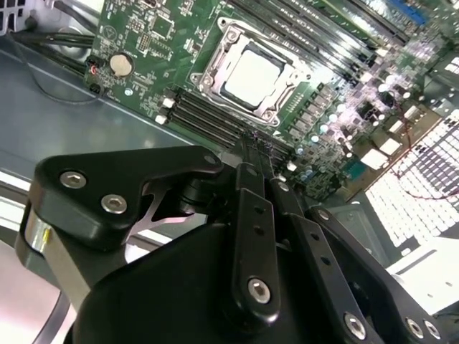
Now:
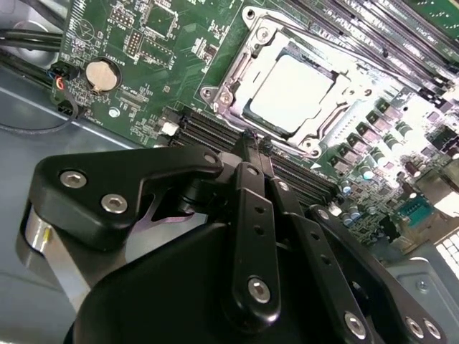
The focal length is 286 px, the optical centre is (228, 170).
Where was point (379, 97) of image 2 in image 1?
[316, 80]
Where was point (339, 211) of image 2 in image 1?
[294, 166]
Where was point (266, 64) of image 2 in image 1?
[234, 56]
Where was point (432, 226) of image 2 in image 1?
[364, 179]
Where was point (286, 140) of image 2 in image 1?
[252, 112]
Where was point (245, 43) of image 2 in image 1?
[220, 42]
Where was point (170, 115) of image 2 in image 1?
[168, 93]
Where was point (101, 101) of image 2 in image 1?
[119, 83]
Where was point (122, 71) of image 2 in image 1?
[135, 62]
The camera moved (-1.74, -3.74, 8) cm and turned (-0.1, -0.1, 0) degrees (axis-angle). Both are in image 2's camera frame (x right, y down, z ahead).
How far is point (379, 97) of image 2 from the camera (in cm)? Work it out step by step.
Same point in image 1: (316, 80)
Lens distortion: small
With the camera's turn undone = (316, 80) rotated by (0.1, 0.1, 0) degrees = (317, 79)
Parallax in x = 317 − 379 = -62 px
Pixels from centre = 317 − 228 = 89 px
Depth = (focal length × move right − pixels from centre × move ahead) / parallax = (286 × (-1.74) − 89 × 8) / (-62) = (-497.64 − 712) / (-62) = -1209.64 / (-62) = 19.5 cm
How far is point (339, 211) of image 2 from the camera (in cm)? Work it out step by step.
Same point in image 1: (294, 166)
Lens distortion: small
With the camera's turn undone = (294, 166) rotated by (0.1, 0.1, 0) degrees = (295, 165)
Parallax in y = 165 − 211 = -46 px
Pixels from centre = 165 − 170 = -5 px
Depth = (focal length × move down − pixels from centre × move ahead) / parallax = (286 × (-3.74) − (-5) × 8) / (-46) = (-1069.64 − (-40)) / (-46) = -1029.64 / (-46) = 22.4 cm
